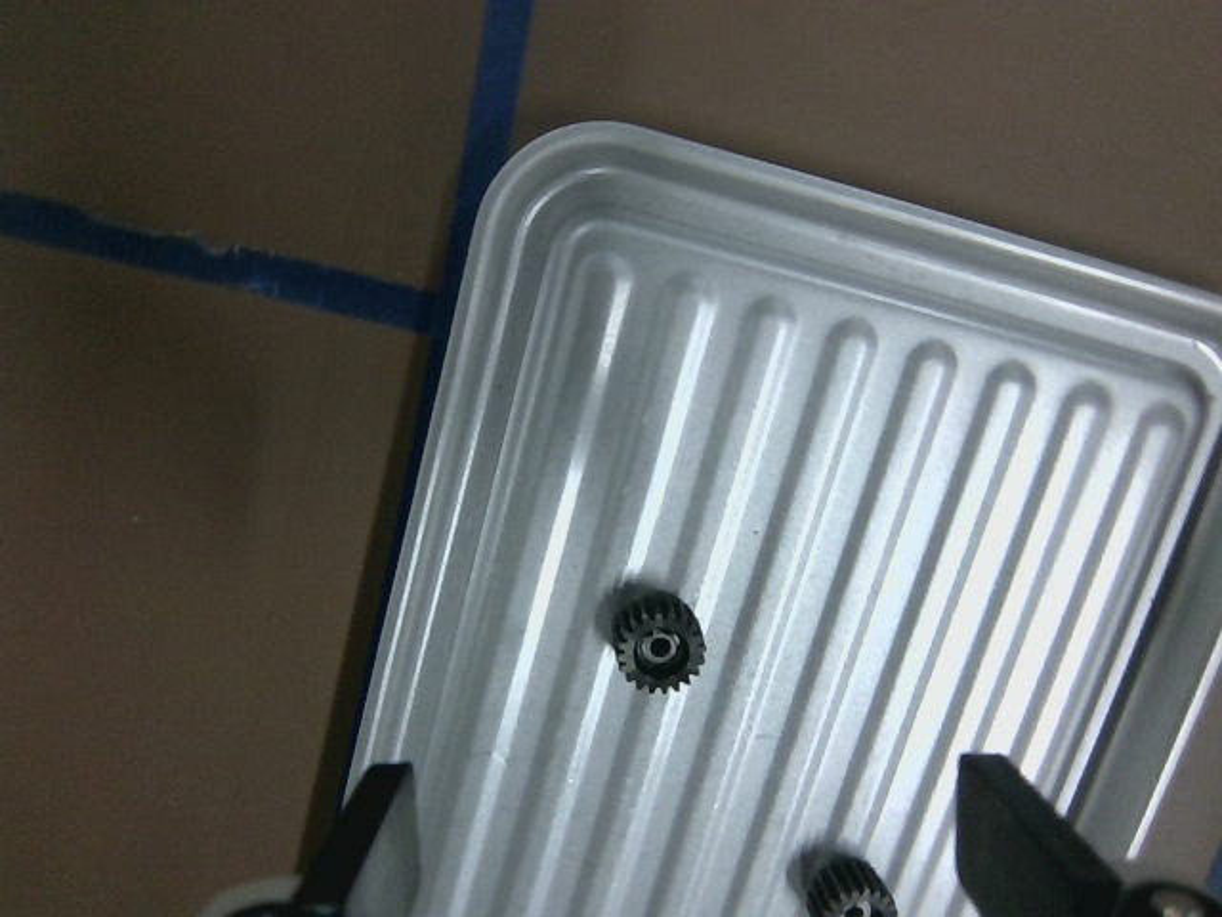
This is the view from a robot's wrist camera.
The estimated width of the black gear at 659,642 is 2 cm.
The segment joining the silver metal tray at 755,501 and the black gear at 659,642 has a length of 4 cm.
